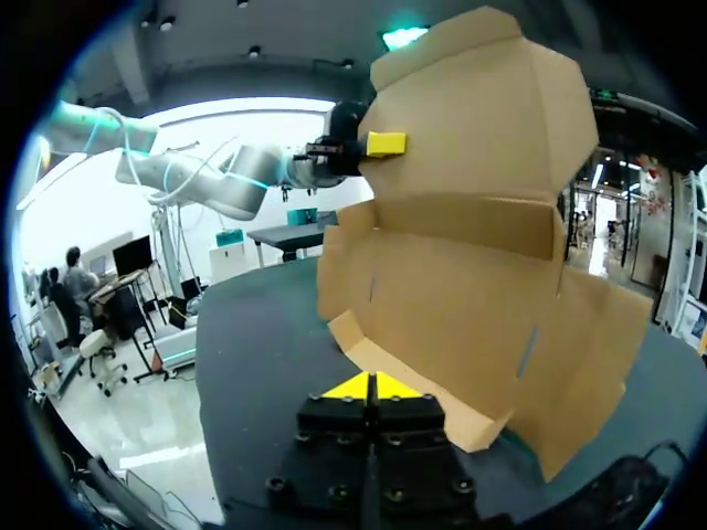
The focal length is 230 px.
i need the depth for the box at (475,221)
About 6.1 inches

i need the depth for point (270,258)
About 117.1 inches

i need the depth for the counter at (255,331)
About 13.3 inches

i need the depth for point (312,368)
About 10.2 inches

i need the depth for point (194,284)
About 59.3 inches

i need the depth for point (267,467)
About 5.1 inches

